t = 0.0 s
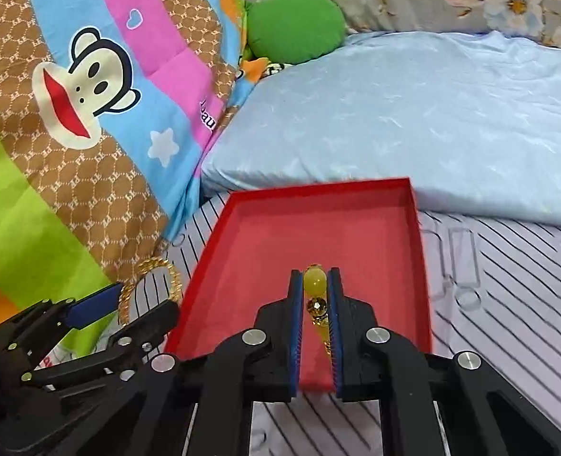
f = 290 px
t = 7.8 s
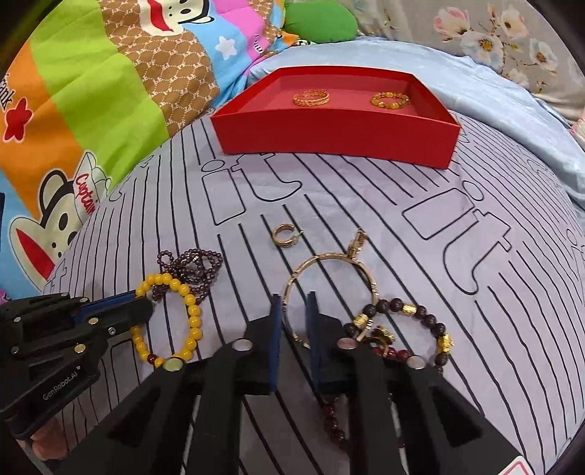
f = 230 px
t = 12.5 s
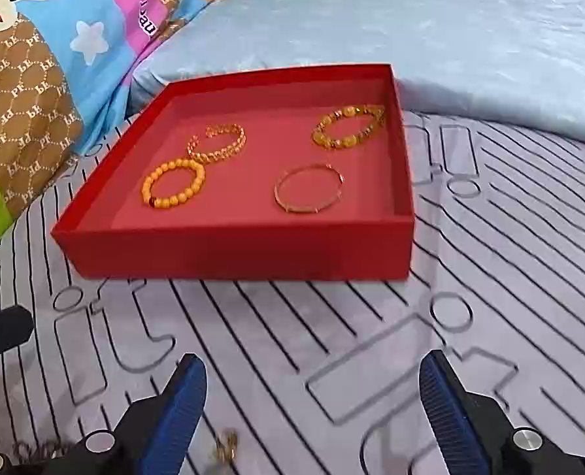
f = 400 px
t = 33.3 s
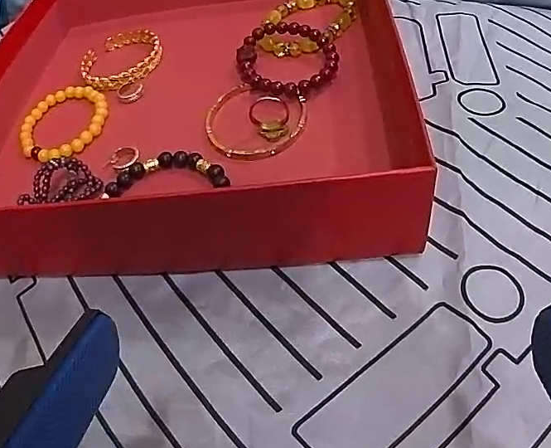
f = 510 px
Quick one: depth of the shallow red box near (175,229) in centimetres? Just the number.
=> 18.9
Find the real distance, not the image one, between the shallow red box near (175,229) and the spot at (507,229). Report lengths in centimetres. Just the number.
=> 13.7
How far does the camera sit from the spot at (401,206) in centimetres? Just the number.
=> 17.8
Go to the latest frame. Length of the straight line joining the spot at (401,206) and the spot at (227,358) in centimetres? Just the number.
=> 8.5
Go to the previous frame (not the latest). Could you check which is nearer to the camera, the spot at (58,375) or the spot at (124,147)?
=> spot at (58,375)
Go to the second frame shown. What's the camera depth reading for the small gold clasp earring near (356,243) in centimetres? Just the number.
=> 14.1
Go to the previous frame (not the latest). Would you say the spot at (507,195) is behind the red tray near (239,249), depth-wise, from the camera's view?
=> Yes
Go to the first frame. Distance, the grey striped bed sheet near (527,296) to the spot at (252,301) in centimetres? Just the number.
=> 30.2
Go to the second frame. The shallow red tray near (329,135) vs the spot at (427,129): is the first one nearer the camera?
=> No
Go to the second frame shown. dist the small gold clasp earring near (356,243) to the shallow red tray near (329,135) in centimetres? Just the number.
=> 10.8
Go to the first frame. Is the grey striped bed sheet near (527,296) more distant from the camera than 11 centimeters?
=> Yes
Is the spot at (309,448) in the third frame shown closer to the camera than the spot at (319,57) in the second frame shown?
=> Yes
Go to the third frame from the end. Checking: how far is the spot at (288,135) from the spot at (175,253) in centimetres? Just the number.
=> 14.5
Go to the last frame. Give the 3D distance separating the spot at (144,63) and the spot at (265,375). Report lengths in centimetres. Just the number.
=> 21.3
